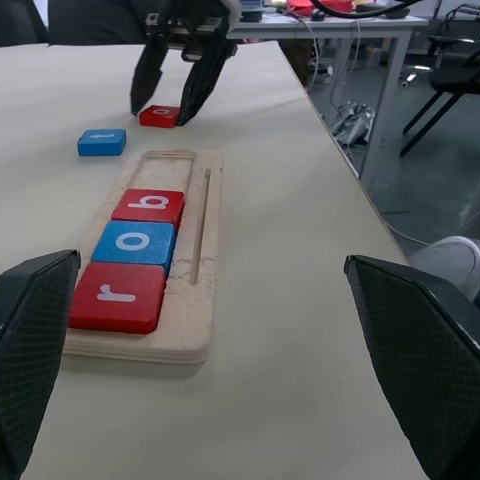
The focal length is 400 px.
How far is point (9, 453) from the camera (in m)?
0.063
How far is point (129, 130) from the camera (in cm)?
30.1
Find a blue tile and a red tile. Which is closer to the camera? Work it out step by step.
Blue tile: at (127, 242), depth ≈ 15.6 cm
Red tile: at (118, 297), depth ≈ 13.0 cm
Depths: 13.0 < 15.6
Answer: red tile
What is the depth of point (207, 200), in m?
0.193
